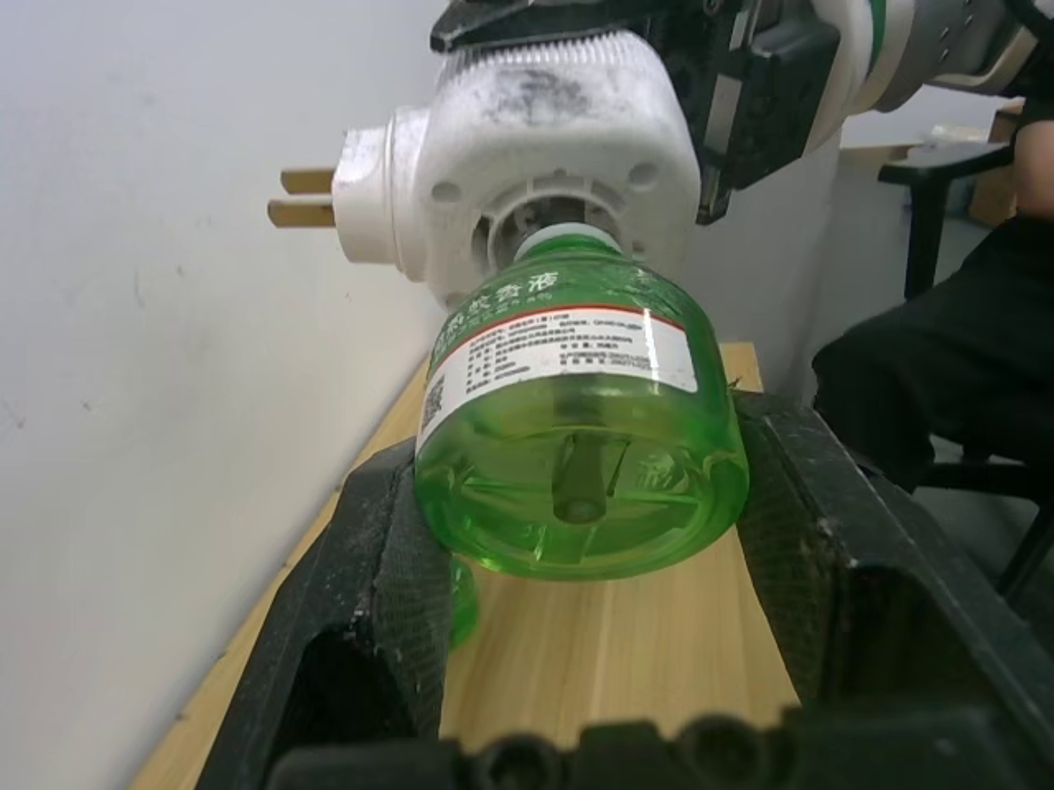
Quick check: width of the green bottle at (580, 445) (m)? Digits only.
Answer:
0.039
If you measured the green bottle at (580, 445) with a tape, what would you get along its longest side (m)? Digits only.
Answer:
0.056
